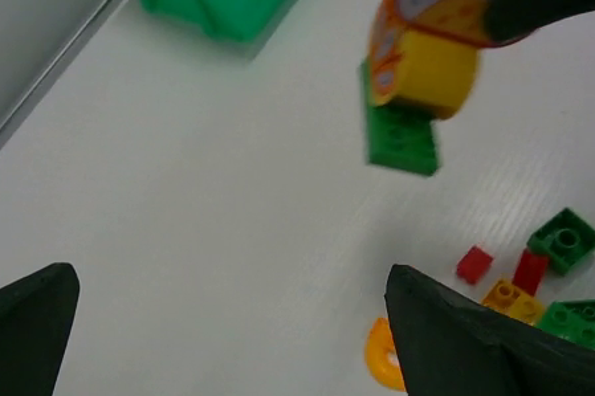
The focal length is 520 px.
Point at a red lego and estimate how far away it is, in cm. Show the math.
Position in the image: (473, 265)
Edges: (464, 278), (484, 252)
Size in pixels = √((484 - 464)² + (278 - 252)²) = 33 px
Actual size ≈ 2.2 cm
Depth = focal length × actual size / size in pixels = 520 × 2.2 / 33 = 34.7 cm
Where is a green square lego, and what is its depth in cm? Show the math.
Position in the image: (567, 239)
Edges: (546, 222), (582, 259)
Size in pixels = √((582 - 546)² + (259 - 222)²) = 52 px
Actual size ≈ 3.2 cm
Depth = focal length × actual size / size in pixels = 520 × 3.2 / 52 = 32.0 cm
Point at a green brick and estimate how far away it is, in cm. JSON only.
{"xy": [558, 321], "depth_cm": 29.4}
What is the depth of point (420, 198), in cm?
39.3
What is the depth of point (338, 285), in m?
0.385
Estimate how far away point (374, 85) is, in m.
0.232
